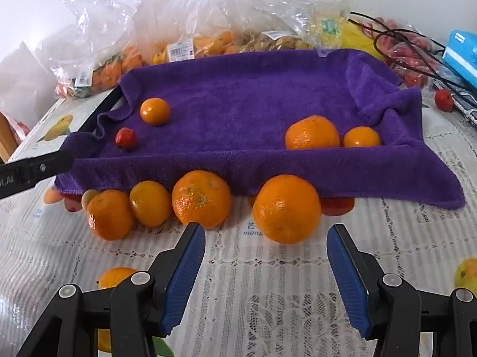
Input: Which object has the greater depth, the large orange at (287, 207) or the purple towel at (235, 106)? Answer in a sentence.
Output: Checking the large orange at (287, 207) against the purple towel at (235, 106), the farther from the camera turns out to be the purple towel.
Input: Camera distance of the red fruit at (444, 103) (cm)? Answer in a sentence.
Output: The camera is separated from the red fruit at (444, 103) by 25.7 cm.
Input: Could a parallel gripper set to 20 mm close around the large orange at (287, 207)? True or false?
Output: false
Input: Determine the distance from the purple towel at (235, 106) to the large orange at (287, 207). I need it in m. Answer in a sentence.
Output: distance from the purple towel at (235, 106) to the large orange at (287, 207) is roughly 0.168 m
